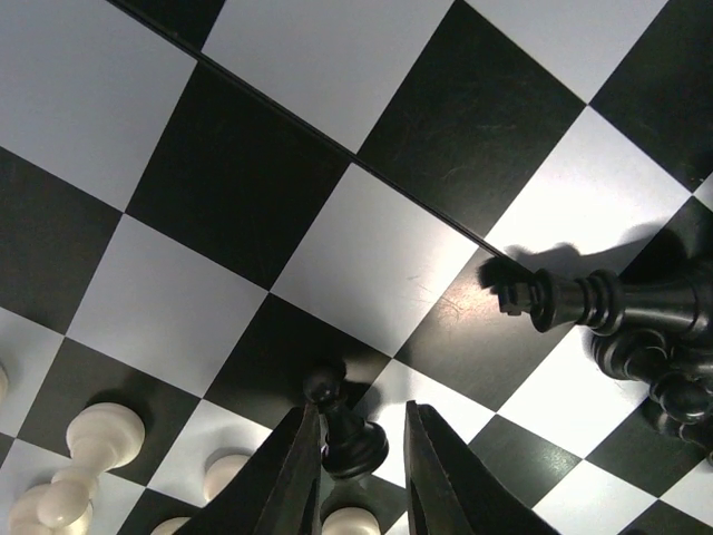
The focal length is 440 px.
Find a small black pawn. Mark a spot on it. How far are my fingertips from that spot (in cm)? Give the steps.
Where the fingertips would meet: pixel (363, 430), depth ≈ 9.5 cm
Small black pawn: pixel (354, 450), depth ≈ 9.4 cm
Forward = object depth − fingertip depth = 9.4 − 9.5 = -0.1 cm
Right of the fingertips ≈ -0.2 cm
Down from the fingertips ≈ 0.4 cm
Straight-line distance = √(forward² + right² + down²) = √((-0.1)² + (-0.2)² + 0.4²) = 0.5 cm
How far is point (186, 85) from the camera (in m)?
0.076
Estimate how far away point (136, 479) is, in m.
0.108
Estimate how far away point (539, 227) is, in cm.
9.0
